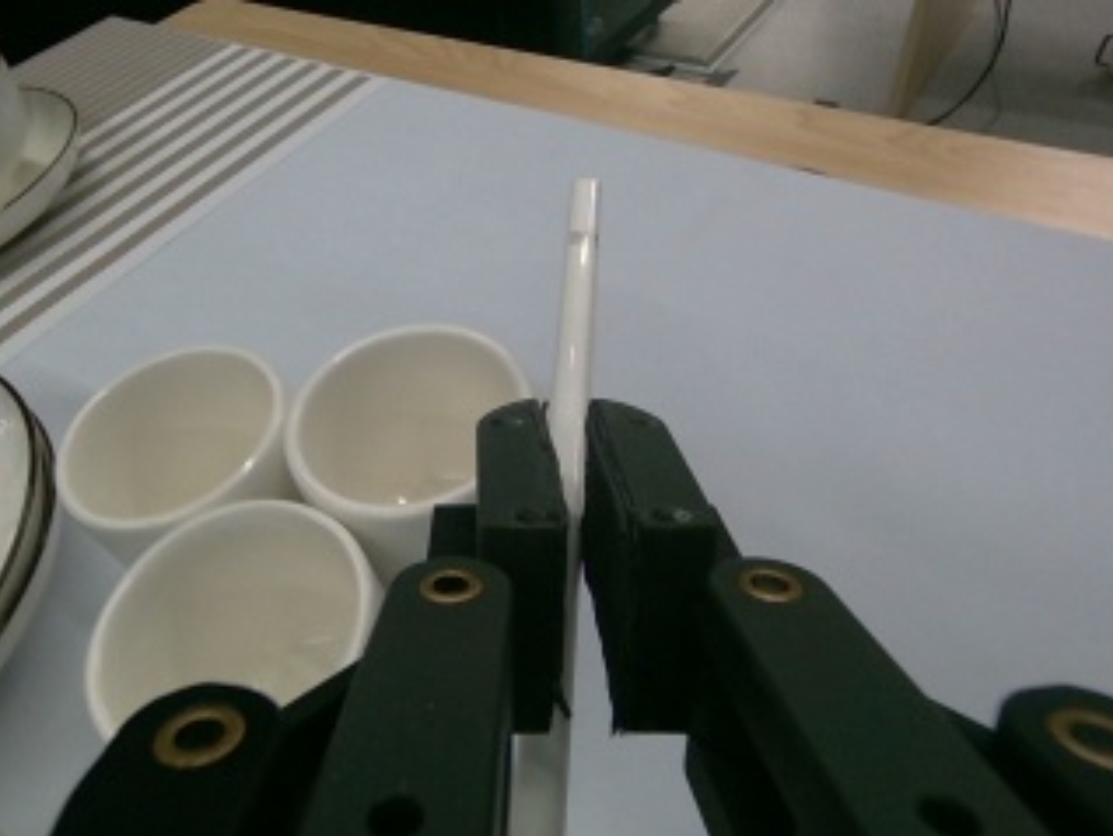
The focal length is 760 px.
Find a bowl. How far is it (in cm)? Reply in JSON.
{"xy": [243, 603], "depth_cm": 19.5}
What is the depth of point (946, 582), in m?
0.215
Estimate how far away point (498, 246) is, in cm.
34.0
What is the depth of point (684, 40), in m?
1.828
